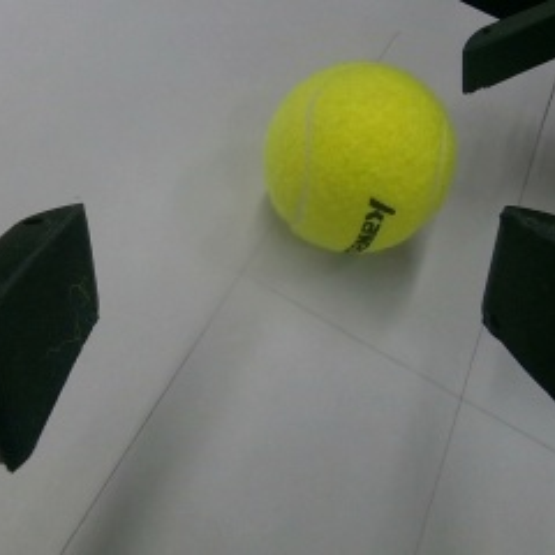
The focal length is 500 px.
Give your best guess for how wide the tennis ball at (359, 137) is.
0.061 meters.
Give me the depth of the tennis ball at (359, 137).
0.150 meters.
